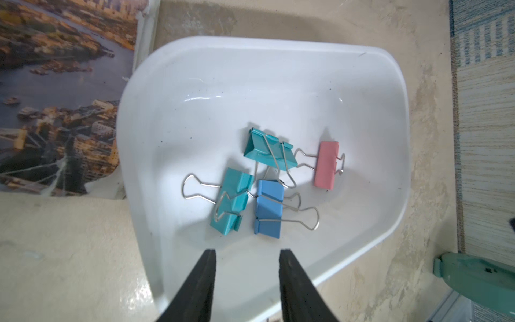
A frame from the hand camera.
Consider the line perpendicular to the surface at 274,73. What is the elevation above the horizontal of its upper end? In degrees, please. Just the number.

6

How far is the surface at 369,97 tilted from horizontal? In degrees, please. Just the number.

86

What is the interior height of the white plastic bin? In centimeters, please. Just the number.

6.2

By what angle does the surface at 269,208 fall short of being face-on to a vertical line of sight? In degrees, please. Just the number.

30

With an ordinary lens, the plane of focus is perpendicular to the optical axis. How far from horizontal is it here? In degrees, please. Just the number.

29

